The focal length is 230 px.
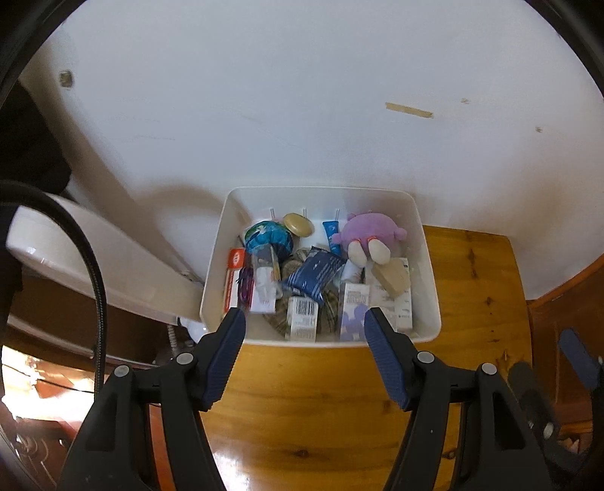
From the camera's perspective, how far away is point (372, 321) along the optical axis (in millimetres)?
102

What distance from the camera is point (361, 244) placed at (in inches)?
12.34

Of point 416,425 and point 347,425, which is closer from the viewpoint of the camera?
point 416,425

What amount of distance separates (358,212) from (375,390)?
0.885 ft

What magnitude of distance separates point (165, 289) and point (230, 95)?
0.838 feet

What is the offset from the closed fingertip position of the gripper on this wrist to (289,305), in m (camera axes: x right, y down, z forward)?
(-0.014, 0.031, 0.149)

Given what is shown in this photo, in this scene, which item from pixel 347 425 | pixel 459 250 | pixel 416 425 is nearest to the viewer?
pixel 416 425

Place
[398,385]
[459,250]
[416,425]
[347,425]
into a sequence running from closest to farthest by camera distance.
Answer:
[416,425]
[398,385]
[347,425]
[459,250]

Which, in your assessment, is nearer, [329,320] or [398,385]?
[398,385]

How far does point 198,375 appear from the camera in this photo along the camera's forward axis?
6.6 centimetres

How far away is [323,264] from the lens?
11.31 inches

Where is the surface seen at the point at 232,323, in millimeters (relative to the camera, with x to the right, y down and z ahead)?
(-30, 31, 95)

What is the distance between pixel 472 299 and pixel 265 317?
1.091 ft

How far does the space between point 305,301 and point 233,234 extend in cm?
14.2

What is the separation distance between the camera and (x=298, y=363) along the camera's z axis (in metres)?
0.291

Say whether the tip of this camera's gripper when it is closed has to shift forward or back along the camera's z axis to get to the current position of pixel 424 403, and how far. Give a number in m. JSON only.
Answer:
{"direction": "back", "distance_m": 0.079}

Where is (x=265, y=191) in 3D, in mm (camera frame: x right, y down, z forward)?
(-52, -89, 330)

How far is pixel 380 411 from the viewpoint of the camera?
25.3 cm

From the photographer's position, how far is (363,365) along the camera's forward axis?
11.28 inches

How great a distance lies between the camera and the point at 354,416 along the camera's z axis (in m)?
0.252

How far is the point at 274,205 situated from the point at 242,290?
0.139 m

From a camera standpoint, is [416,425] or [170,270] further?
[170,270]

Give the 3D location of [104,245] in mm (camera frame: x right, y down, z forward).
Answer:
(-185, -7, 160)

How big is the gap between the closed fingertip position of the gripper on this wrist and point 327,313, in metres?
0.178

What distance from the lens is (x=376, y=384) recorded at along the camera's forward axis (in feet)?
0.895

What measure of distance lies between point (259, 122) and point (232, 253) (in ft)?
0.579

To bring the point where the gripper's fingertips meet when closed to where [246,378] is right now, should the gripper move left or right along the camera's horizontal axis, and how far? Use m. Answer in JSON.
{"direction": "left", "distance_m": 0.075}
